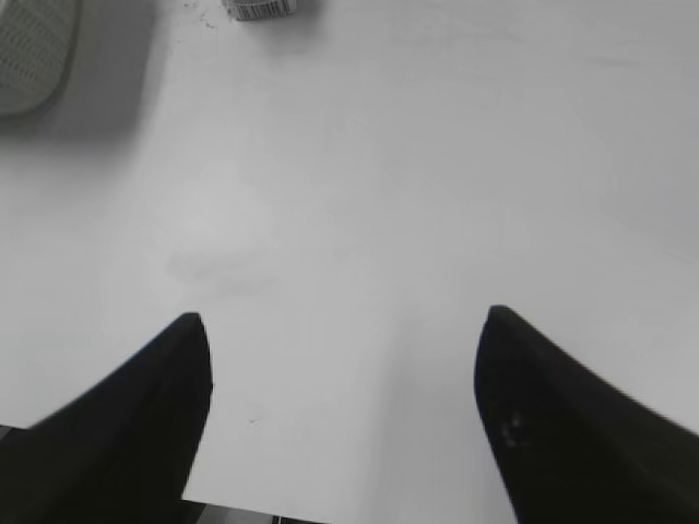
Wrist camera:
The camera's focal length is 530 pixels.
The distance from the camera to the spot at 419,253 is 32.8 cm.
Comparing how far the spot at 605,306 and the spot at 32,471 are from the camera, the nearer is the spot at 32,471.
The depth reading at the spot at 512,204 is 33.2 cm.
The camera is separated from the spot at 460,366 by 32.0 cm.
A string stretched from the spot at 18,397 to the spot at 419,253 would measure 25.3 cm.
